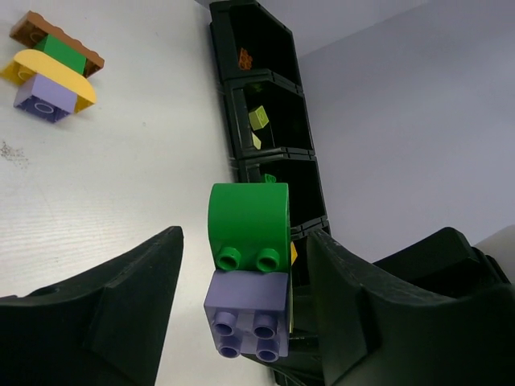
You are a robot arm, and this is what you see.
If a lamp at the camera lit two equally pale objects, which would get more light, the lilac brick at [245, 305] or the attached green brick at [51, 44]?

the lilac brick

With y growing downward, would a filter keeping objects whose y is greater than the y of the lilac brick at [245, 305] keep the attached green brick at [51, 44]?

no

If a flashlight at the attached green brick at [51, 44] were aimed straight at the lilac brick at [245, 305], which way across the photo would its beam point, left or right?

right

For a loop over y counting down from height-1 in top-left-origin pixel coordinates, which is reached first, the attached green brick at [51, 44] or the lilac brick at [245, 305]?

the lilac brick

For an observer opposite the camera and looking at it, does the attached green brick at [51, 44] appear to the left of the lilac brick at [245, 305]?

no

